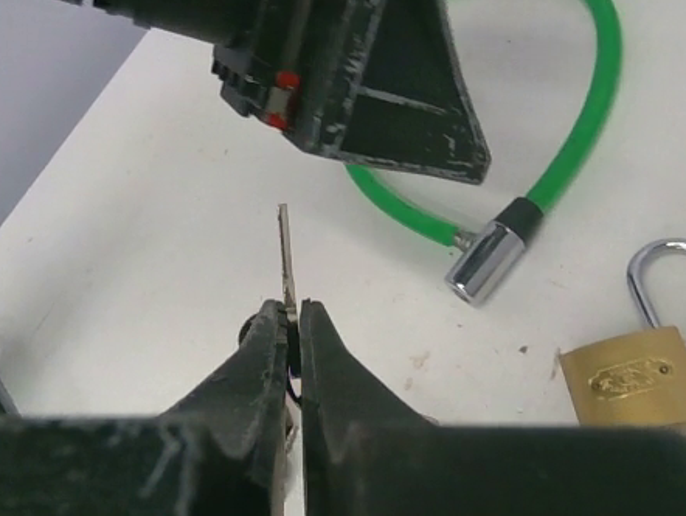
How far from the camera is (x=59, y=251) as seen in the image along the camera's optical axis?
1.844ft

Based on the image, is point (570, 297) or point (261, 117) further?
point (570, 297)

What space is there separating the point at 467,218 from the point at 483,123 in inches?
2.62

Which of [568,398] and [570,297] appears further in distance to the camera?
[570,297]

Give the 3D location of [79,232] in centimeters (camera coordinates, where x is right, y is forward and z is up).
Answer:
(-25.2, 56.0, 2.4)

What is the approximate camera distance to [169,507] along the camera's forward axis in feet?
0.103

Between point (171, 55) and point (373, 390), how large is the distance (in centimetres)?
62.7

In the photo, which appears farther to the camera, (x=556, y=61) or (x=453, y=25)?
(x=453, y=25)

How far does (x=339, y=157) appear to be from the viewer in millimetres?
202

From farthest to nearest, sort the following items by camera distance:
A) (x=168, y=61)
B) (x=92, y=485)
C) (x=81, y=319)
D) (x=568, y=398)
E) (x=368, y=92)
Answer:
(x=168, y=61) > (x=81, y=319) > (x=568, y=398) > (x=368, y=92) > (x=92, y=485)

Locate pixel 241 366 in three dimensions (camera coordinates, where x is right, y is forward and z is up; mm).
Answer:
(-17, 101, -18)

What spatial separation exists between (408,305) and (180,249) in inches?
8.30

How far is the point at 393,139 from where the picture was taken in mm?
218

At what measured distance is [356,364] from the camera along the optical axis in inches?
4.11

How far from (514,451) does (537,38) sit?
0.393 m

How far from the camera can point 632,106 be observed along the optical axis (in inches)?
12.76

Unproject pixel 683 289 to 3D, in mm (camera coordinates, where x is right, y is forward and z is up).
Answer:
(147, 269, -14)

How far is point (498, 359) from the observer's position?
29.6cm

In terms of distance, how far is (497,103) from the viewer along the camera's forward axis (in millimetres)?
373

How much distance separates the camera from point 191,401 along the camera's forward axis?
0.282 ft

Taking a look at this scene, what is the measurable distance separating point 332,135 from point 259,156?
0.931 feet

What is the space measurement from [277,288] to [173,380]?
0.095 metres

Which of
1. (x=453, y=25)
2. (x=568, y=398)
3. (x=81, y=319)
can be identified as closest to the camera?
(x=568, y=398)
